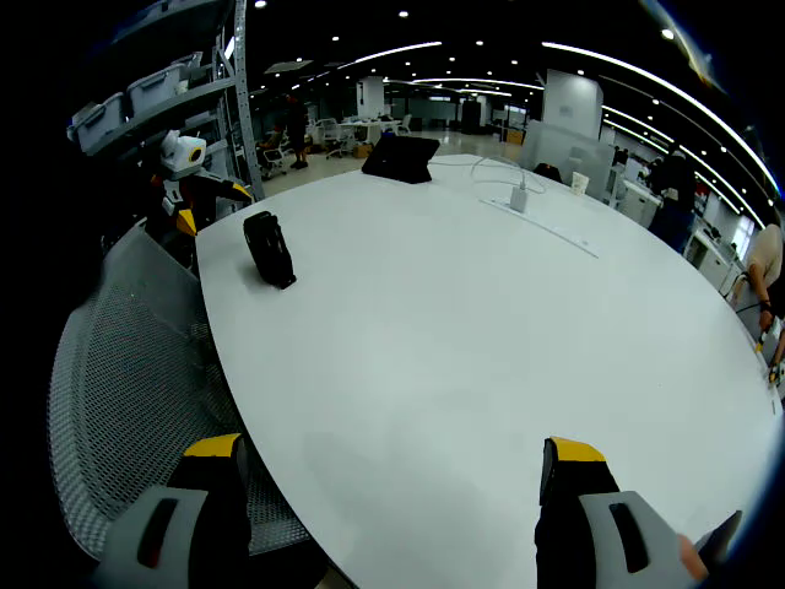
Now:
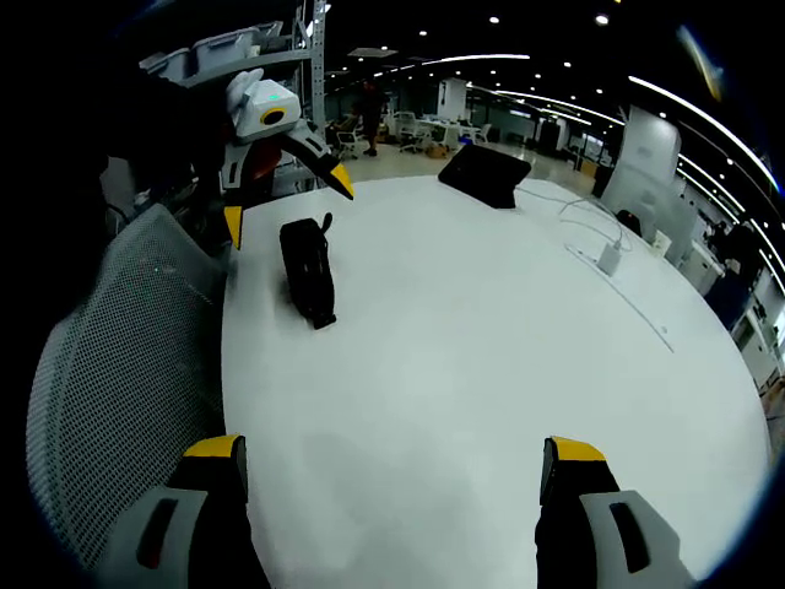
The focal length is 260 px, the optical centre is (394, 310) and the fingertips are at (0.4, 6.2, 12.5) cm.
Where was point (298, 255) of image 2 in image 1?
[261, 235]
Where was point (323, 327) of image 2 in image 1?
[287, 287]
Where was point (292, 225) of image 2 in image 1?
[251, 218]
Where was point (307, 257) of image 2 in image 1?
[268, 234]
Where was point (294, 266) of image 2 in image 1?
[259, 245]
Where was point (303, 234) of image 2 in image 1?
[261, 222]
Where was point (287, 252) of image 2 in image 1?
[250, 237]
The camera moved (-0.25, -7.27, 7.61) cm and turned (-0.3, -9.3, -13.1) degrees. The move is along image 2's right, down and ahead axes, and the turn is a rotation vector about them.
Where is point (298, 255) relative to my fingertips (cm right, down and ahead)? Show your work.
In image 1: (261, 235)
Lens distortion: too large to triangulate
Estimated depth ≈ 24.6 cm
Right of the camera ≈ -9.7 cm
Down from the camera ≈ -5.6 cm
Offset = (right, down, depth) − fingertips = (-9.7, -5.6, 24.6) − (0.4, 6.2, 12.5) = (-10.1, -11.8, 12.1) cm
Would closing now pinch that exact spot? no
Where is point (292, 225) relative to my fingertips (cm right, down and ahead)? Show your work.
In image 1: (251, 218)
Lens distortion: too large to triangulate
Estimated depth ≈ 25.7 cm
Right of the camera ≈ -11.1 cm
Down from the camera ≈ -9.3 cm
Offset = (right, down, depth) − fingertips = (-11.1, -9.3, 25.7) − (0.4, 6.2, 12.5) = (-11.5, -15.5, 13.2) cm
Would closing now pinch that exact spot? no
